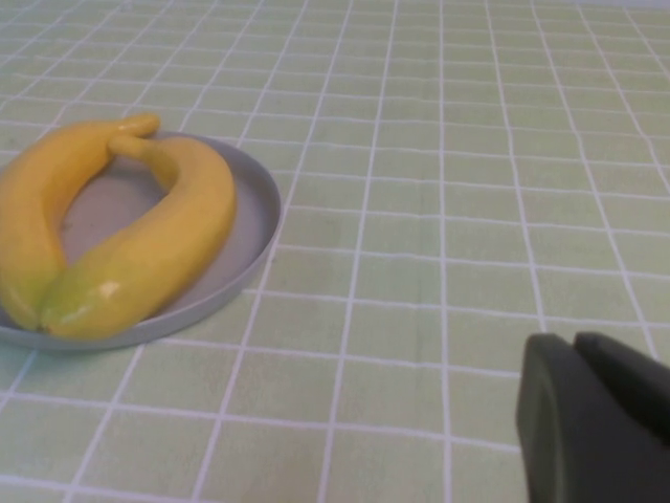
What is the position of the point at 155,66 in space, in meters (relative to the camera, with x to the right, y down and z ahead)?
(-0.174, -0.195, 0.628)

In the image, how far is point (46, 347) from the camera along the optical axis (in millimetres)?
323

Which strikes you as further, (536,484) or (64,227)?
(64,227)

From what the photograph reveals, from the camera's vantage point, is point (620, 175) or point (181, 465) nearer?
point (181, 465)

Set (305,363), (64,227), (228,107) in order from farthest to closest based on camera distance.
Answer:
(228,107), (64,227), (305,363)

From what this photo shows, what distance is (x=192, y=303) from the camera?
1.170 ft

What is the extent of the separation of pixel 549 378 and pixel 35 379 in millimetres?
280

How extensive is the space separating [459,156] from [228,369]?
10.54 inches

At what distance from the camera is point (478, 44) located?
0.69 m

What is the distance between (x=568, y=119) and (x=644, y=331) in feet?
0.85

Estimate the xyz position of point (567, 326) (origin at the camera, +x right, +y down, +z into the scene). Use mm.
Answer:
(127, 33, 347)

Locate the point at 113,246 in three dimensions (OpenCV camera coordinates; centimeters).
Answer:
(-10.6, -0.9, 30.9)

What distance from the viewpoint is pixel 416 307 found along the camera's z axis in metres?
0.36

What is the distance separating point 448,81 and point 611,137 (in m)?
0.16

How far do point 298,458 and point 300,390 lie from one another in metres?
0.04

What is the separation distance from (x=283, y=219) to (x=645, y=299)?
0.739 feet

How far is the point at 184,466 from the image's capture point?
0.901 ft

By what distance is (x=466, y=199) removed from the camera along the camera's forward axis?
446 mm

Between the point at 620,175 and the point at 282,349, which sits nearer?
the point at 282,349

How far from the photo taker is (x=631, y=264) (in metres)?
0.39

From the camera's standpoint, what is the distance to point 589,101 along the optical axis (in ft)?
1.88

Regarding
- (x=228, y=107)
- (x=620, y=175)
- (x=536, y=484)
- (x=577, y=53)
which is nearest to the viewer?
(x=536, y=484)

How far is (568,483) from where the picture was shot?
70mm
